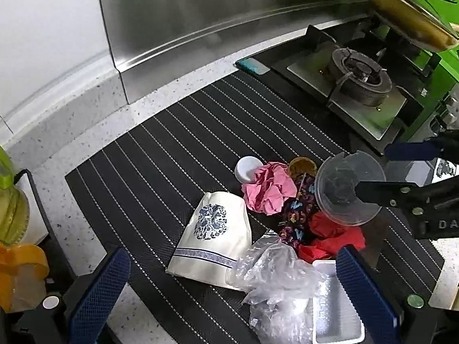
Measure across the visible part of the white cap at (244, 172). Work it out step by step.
Physical span ≈ 3.4 cm
Edge pixels: (239, 182), (254, 156)
Apparent span = √((254 − 239)² + (182 − 156)²) = 30 px
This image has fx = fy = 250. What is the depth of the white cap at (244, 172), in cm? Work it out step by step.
Distance from the camera = focal length × physical span ÷ apparent span = 250 × 3.4 ÷ 30 = 28.3 cm
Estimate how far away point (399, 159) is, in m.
0.209
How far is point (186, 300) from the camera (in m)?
0.210
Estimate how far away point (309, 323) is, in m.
0.177
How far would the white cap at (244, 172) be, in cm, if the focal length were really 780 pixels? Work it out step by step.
Distance from the camera = focal length × physical span ÷ apparent span = 780 × 3.4 ÷ 30 = 88.4 cm
